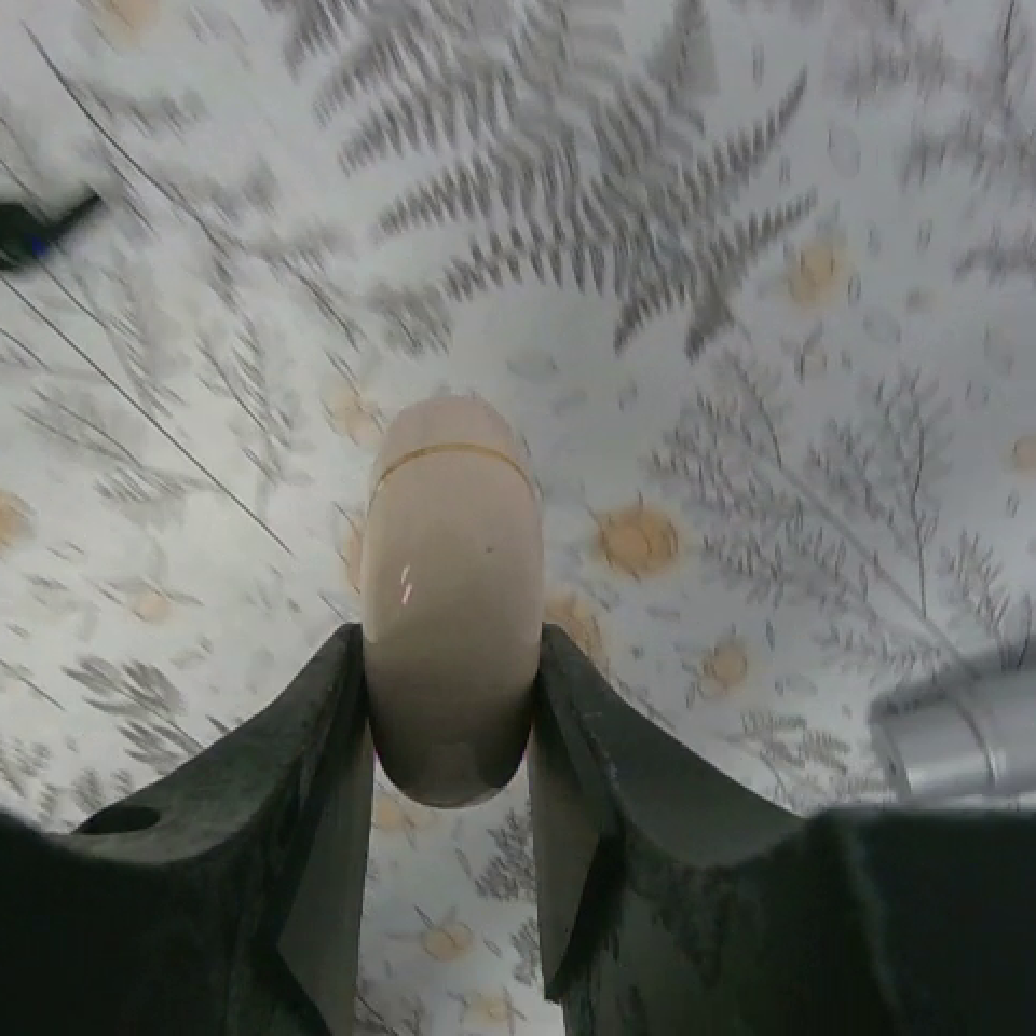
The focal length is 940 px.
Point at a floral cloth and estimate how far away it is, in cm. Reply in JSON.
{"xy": [855, 264], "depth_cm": 23.5}
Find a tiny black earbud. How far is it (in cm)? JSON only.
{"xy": [18, 236], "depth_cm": 22.2}
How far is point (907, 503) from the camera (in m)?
0.251
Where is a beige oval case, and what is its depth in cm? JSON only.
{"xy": [450, 516], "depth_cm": 10.8}
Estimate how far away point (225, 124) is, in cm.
22.4
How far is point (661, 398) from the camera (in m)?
0.243
